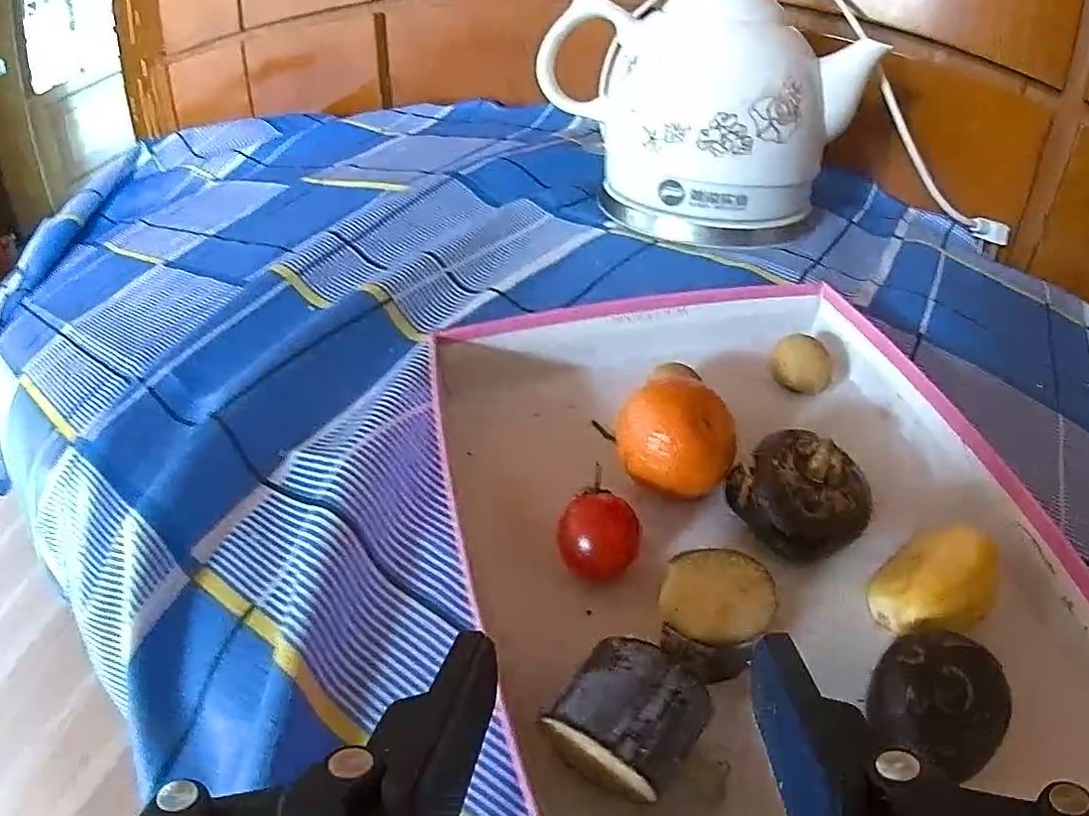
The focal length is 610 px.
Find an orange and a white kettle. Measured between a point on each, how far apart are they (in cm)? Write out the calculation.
Orange: pixel (672, 426), depth ≈ 19.0 cm
White kettle: pixel (716, 112), depth ≈ 30.3 cm
Difference across the image ≈ 20.1 cm
Depth difference = 30.3 − 19.0 = 11.3 cm
Straight-line distance = √(difference across the image² + depth difference²) = √(20.1² + 11.3²) = 23.1 cm
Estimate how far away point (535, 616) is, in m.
0.179
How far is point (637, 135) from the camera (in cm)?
33.2
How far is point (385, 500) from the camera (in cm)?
19.9
